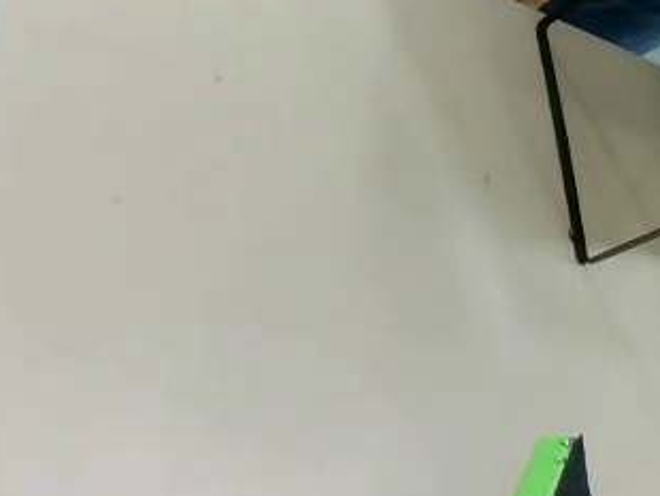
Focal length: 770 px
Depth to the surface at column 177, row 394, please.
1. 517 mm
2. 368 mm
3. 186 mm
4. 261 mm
2

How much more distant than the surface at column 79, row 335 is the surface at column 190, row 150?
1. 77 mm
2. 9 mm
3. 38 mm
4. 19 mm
1

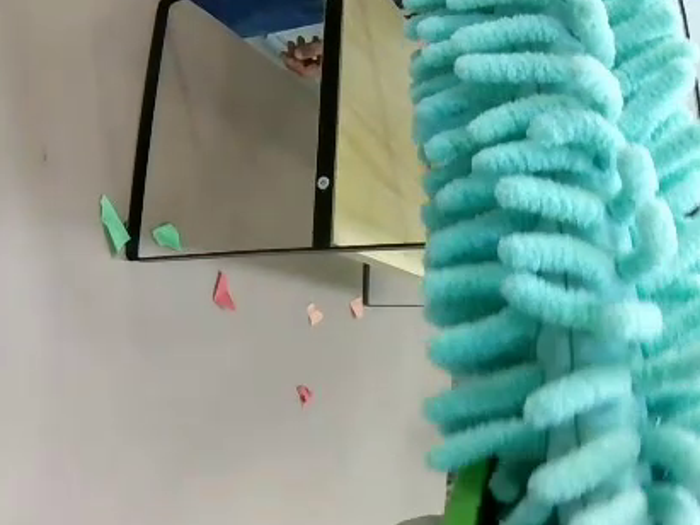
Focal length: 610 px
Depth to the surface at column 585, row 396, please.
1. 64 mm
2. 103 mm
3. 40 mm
2

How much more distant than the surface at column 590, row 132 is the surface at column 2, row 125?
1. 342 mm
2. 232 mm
2

